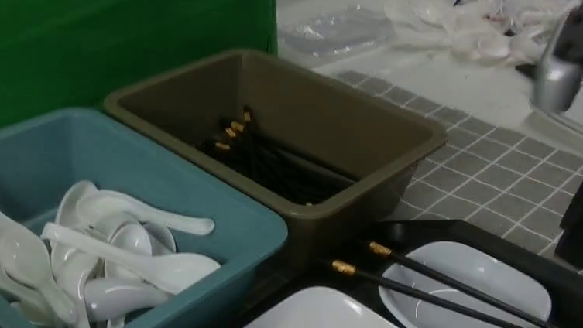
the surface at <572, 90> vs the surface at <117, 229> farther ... The surface at <117, 229>
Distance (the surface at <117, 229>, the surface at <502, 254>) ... 34.8 cm
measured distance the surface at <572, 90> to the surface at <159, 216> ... 36.7 cm
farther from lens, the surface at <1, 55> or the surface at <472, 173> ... The surface at <472, 173>
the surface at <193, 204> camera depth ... 62.7 cm
